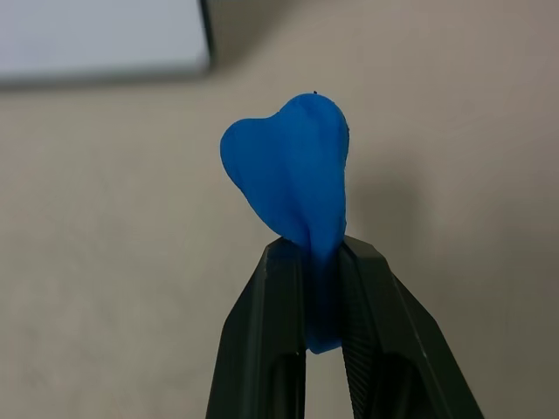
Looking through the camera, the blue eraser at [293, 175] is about 87 mm away.
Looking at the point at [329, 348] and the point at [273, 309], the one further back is the point at [329, 348].
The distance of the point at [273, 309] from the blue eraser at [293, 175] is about 35 mm.
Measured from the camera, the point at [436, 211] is 168 mm away.
